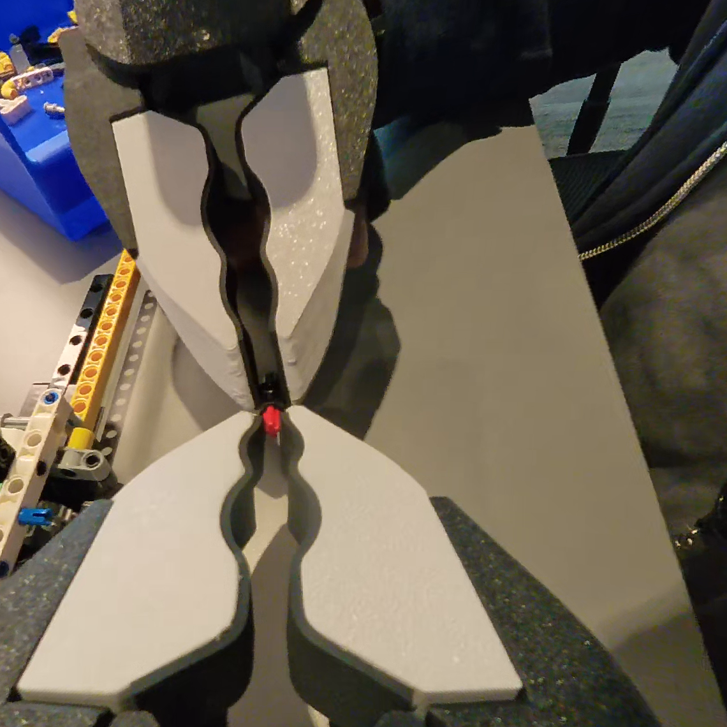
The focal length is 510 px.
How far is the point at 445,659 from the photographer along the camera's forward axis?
0.064 metres

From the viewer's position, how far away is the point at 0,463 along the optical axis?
131 millimetres

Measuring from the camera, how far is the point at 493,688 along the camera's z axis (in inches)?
2.42

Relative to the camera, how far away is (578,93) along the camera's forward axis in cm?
171.3

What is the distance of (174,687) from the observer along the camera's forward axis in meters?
0.056

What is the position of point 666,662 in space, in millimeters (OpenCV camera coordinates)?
(82, 85, 148)

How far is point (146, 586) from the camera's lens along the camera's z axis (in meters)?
0.068

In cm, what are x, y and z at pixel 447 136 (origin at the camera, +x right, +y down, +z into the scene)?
(4.0, -12.1, 33.0)

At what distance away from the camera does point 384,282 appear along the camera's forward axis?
0.250 m

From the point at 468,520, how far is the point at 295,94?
12.8 centimetres

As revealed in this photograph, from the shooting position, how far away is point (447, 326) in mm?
232

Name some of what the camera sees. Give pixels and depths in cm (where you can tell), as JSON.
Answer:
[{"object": "part-built Lego model", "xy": [4, 471], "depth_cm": 13.4}, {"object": "small red pin", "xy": [271, 418]}]
